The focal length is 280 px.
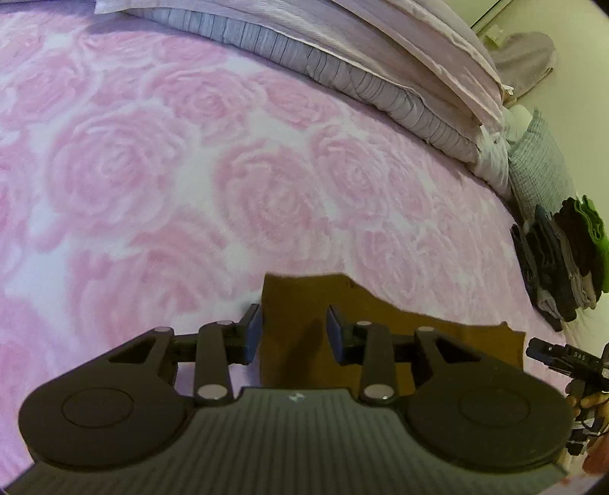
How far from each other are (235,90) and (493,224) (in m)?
0.623

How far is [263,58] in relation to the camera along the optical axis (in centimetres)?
36.6

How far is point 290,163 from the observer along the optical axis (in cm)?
29.0

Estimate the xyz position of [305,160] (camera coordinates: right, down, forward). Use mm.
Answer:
(11, -92, 304)

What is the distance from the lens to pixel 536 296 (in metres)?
0.534

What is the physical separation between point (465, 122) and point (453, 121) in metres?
0.038

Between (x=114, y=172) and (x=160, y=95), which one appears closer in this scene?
(x=114, y=172)

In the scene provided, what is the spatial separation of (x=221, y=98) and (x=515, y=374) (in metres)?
0.335

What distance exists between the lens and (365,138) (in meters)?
0.399

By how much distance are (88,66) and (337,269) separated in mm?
354

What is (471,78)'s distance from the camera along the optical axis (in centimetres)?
37.0

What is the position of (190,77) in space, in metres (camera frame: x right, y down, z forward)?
(-0.122, -0.195, 0.276)

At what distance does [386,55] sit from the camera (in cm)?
36.3

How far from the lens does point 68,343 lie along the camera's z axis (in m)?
0.121

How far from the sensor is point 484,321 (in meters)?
0.361

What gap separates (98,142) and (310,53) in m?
0.316

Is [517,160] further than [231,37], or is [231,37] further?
[517,160]

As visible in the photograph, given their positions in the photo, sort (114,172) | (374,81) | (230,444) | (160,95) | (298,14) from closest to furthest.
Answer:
(230,444), (114,172), (160,95), (298,14), (374,81)

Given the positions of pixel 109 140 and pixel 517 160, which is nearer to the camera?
pixel 109 140

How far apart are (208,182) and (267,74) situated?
8.79 inches

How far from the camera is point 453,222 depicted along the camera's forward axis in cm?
44.0

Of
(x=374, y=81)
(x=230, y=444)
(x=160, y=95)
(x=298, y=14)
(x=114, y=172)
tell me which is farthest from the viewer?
(x=374, y=81)

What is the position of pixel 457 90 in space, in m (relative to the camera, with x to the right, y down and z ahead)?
(0.282, -0.269, 0.386)
